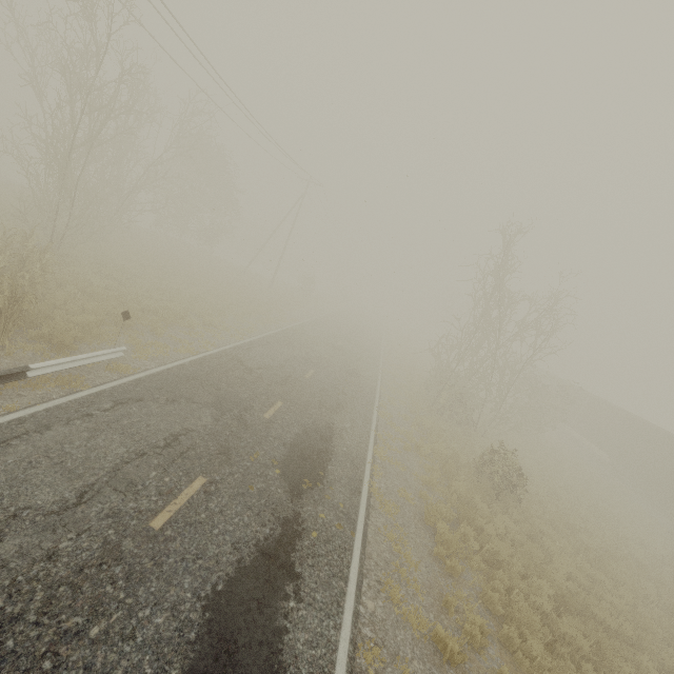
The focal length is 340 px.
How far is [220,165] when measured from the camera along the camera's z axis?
32.5 meters

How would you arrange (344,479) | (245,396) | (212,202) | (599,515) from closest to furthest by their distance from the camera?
(344,479) < (245,396) < (599,515) < (212,202)

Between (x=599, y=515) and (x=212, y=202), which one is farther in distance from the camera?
(x=212, y=202)

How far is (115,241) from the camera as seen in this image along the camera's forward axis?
77.4 ft

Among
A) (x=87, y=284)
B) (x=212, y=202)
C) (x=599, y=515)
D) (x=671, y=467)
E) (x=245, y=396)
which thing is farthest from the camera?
(x=212, y=202)

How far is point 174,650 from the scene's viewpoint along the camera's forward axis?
14.0ft

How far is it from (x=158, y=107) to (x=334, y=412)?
2282 centimetres

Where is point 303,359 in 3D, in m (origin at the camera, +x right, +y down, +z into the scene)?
(-1.77, 1.21, 17.98)

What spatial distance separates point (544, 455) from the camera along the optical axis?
23297 millimetres

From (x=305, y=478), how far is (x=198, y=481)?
281 centimetres

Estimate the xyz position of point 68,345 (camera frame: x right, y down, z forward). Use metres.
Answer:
(-7.57, 0.25, 9.52)

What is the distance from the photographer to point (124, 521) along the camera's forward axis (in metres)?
5.46

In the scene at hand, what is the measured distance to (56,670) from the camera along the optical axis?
3.63 meters

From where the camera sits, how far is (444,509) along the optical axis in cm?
1027

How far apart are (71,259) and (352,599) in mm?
18187

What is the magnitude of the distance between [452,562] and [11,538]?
8.66 m

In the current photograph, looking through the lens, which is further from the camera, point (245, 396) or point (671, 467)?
point (671, 467)

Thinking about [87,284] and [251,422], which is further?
[87,284]

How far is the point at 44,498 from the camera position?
5234mm

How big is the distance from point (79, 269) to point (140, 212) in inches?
324

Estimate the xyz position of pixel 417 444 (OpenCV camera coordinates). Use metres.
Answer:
(3.49, 4.67, 14.59)

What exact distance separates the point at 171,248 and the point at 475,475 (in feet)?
94.9
